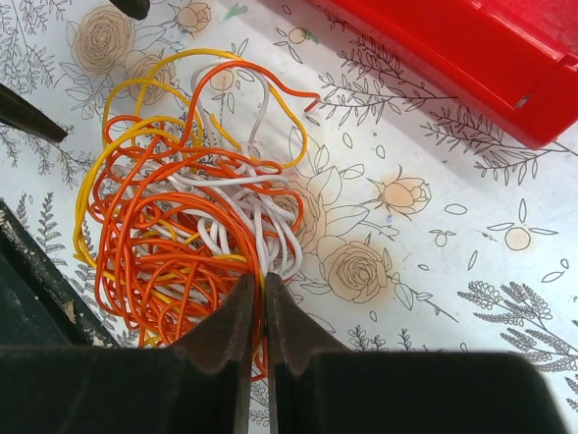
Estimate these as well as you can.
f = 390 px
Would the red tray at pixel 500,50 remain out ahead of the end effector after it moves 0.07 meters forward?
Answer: Nope.
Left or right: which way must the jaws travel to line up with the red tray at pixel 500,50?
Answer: Right.
